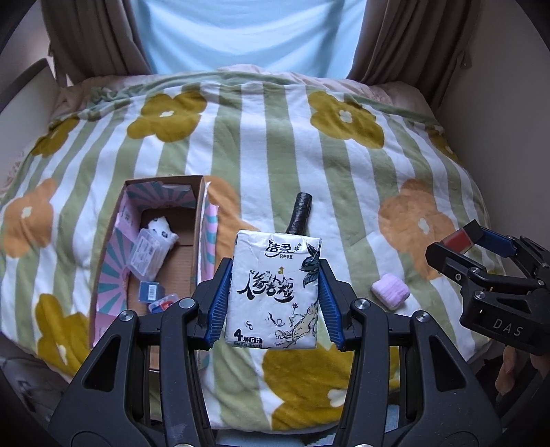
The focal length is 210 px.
(1) What's the straight distance from the spot at pixel (420, 170) over to the spot at pixel (297, 344)? Measure in millimeters. Answer in JSON.
Solution: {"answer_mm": 613}
(2) Which of the spot at pixel (183, 314) and the spot at pixel (420, 170) is at the greater distance from the camera? Answer in JSON.
Solution: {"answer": "spot at pixel (420, 170)"}
(3) Please report how much more distance separates the camera from the spot at pixel (271, 278) than from the spot at pixel (202, 325). Measure in millimeters. Answer in JSON.
Solution: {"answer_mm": 32}
(4) Along the viewing direction, how far away is the spot at pixel (297, 344)? Measure in millimeters. Answer in JSON.
Solution: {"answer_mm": 91}
(5) Is it more than 220 millimetres from the camera to the spot at pixel (210, 235)? Answer in JSON.
Solution: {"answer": true}
